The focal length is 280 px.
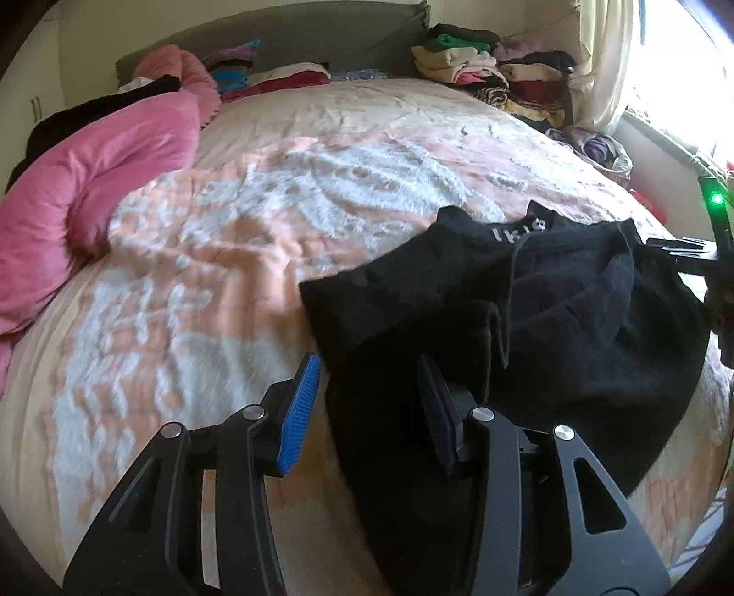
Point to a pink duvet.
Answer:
(82,183)

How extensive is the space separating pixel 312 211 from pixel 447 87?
1.356 m

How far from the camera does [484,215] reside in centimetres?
28.1

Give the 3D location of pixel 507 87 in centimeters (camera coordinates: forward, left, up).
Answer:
(112.2, -78.9, 114.4)

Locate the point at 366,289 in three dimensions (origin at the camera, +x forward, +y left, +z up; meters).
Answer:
(0.175, 0.000, 0.002)

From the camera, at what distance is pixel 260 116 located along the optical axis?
69.2 centimetres

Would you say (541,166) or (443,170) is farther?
(541,166)

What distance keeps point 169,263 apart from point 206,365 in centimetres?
12.3

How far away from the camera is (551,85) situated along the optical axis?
1.109m

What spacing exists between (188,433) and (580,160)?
82.5 centimetres

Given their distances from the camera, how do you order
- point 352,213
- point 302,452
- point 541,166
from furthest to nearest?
1. point 541,166
2. point 352,213
3. point 302,452

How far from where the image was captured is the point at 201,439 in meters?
0.064

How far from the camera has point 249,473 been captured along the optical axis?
51 mm

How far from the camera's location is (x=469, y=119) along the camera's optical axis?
0.651m

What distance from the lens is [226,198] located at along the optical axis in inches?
12.41

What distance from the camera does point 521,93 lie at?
113.4 cm

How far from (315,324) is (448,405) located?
10.4cm

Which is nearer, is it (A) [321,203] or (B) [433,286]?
(B) [433,286]
